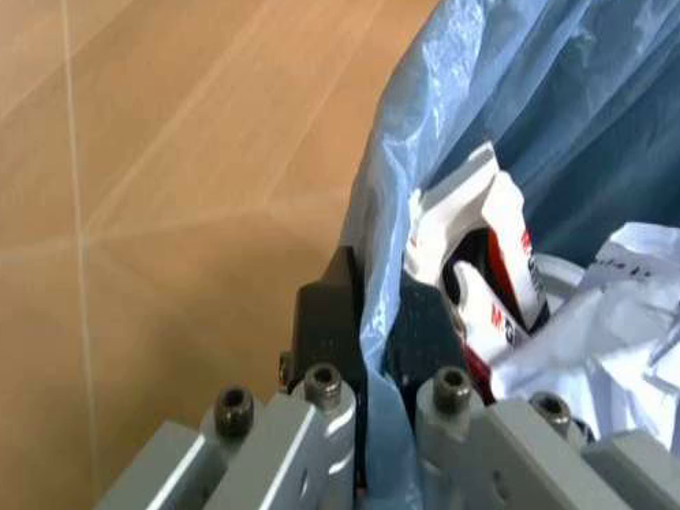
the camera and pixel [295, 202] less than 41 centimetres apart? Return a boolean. False
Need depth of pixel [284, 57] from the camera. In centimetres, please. Approx. 61.9 centimetres
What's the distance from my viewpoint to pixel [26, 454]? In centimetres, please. Approx. 36.7 centimetres
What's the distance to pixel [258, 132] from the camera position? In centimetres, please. Approx. 56.1 centimetres
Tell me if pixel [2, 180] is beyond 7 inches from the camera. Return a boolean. True
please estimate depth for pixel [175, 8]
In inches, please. Approx. 23.4 inches
